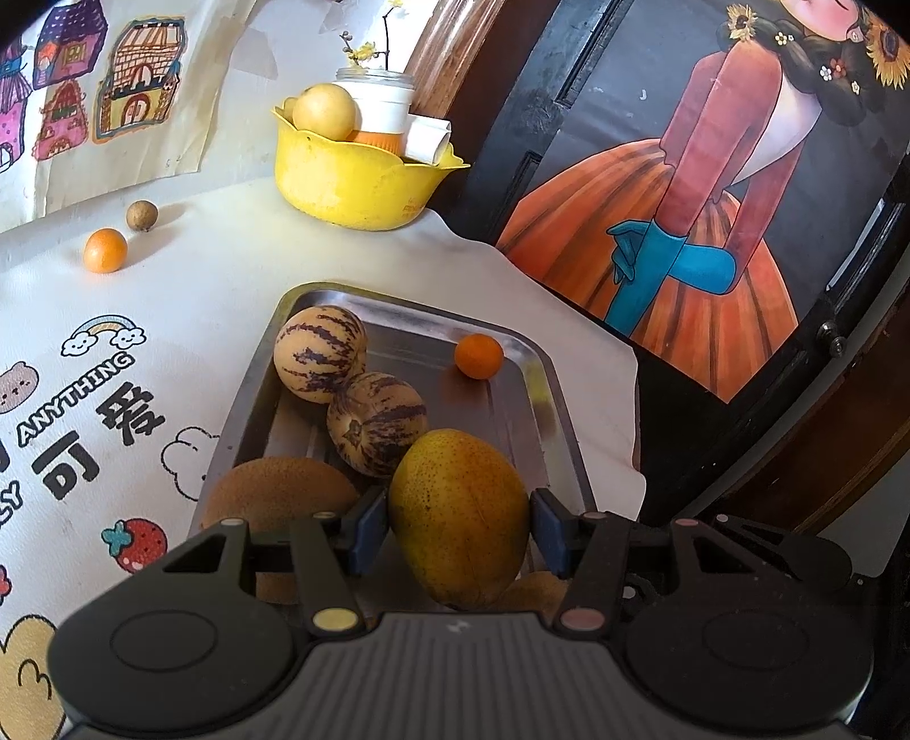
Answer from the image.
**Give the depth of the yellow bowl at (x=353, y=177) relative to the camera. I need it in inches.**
12.8 inches

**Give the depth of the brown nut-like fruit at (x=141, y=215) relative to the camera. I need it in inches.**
9.7 inches

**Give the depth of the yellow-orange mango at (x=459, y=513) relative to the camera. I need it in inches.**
4.9 inches

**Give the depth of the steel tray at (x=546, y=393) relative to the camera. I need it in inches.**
11.7 inches

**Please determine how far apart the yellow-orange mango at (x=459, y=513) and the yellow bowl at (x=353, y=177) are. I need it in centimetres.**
31.4 centimetres

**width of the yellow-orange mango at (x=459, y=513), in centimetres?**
4.6 centimetres

